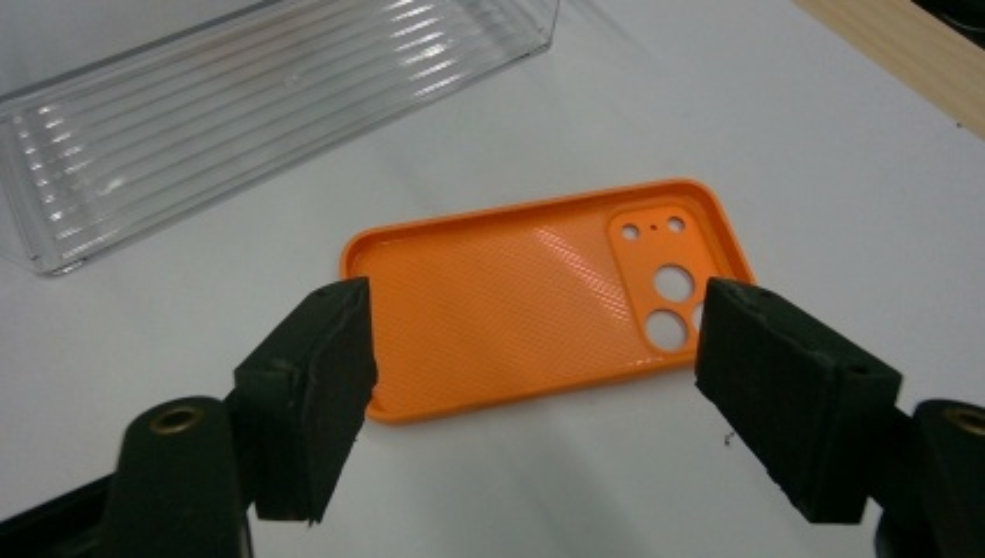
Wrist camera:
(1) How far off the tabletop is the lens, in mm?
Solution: 183 millimeters.
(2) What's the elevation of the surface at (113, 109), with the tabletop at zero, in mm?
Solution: 0 millimeters.
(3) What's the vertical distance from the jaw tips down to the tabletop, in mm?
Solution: 79 millimeters.
